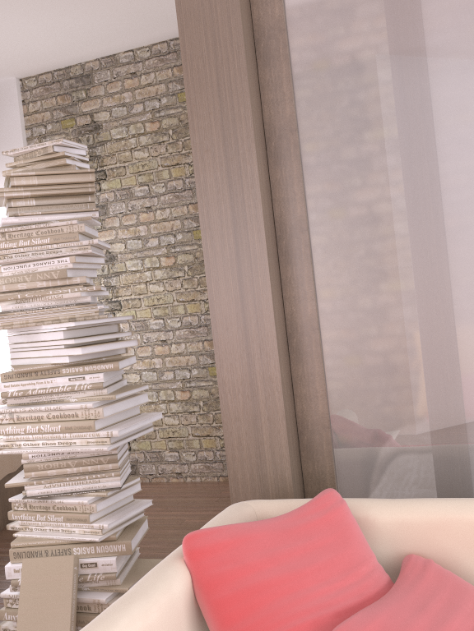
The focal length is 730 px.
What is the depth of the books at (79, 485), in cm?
319.1
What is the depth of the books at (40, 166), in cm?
322.5
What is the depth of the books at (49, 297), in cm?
322.7
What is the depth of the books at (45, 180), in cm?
321.4
